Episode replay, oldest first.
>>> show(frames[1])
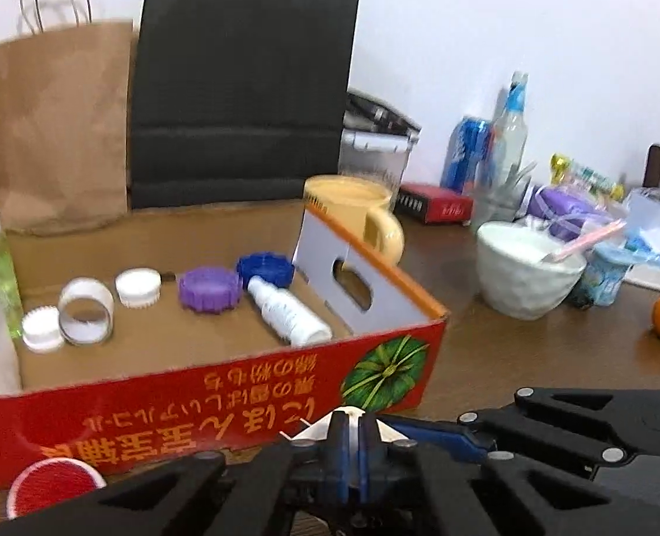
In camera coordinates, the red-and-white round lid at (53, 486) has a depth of 16 centimeters.
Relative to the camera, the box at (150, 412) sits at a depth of 19 centimeters.
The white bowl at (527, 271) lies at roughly 38 centimeters from the camera.
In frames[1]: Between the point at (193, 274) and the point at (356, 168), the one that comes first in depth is the point at (193, 274).
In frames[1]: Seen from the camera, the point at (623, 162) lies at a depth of 88 centimeters.
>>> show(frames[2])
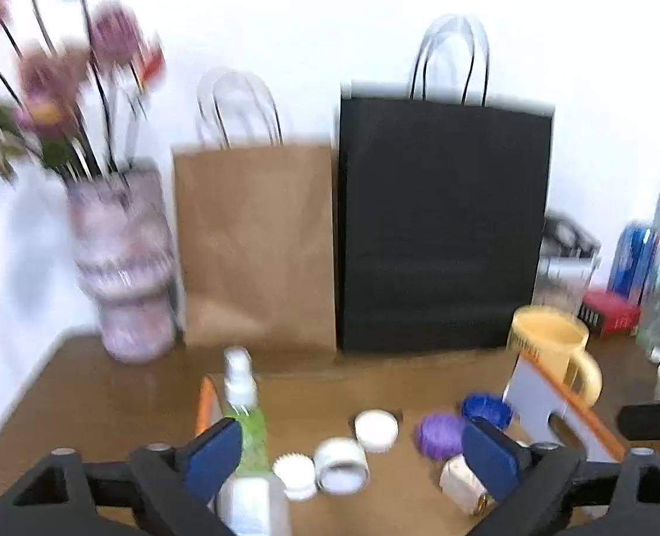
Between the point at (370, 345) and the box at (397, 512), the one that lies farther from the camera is the point at (370, 345).
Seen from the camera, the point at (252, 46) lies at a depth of 52 centimeters.
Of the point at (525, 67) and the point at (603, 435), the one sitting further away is the point at (525, 67).
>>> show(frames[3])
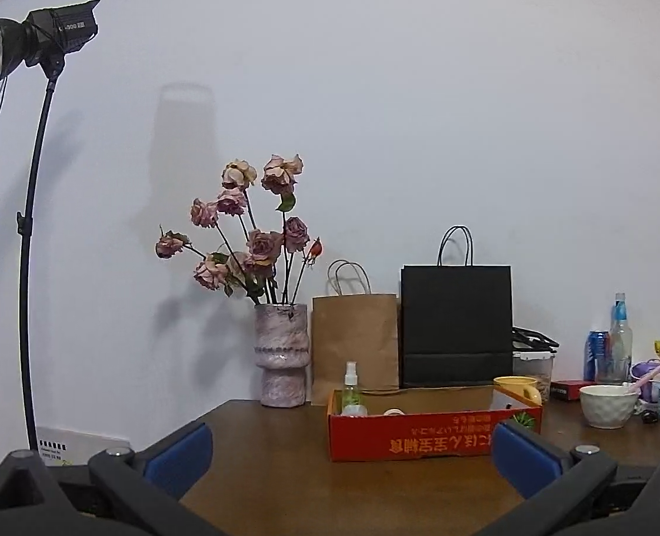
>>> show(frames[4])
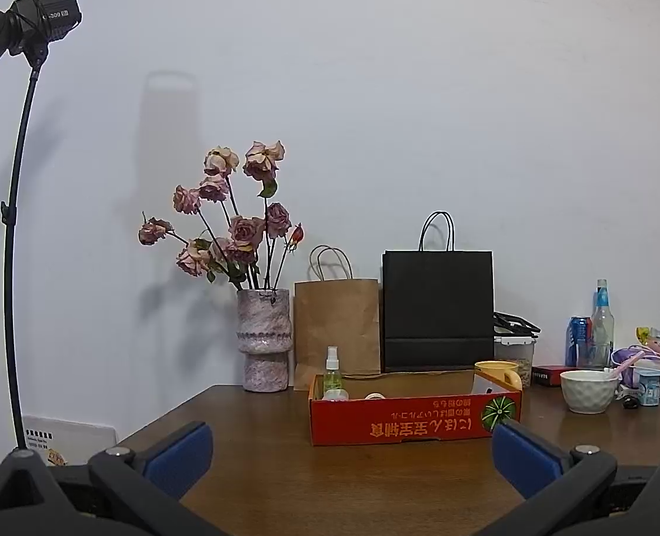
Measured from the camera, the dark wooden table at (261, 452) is 58 centimeters away.
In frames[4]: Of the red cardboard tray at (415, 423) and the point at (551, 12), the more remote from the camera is the point at (551, 12).
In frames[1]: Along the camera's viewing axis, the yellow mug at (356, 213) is 44 centimeters out.
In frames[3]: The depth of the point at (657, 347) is 92 centimeters.
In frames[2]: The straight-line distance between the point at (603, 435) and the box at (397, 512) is 19 centimeters.
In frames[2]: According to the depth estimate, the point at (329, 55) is 53 centimeters from the camera.
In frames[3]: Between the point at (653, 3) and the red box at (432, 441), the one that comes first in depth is the red box at (432, 441).
